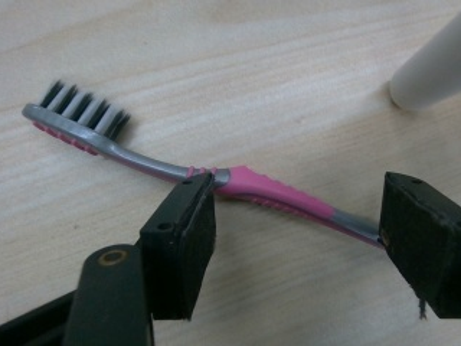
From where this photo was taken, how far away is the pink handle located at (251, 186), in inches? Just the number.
4.3
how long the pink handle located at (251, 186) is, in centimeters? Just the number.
4.0
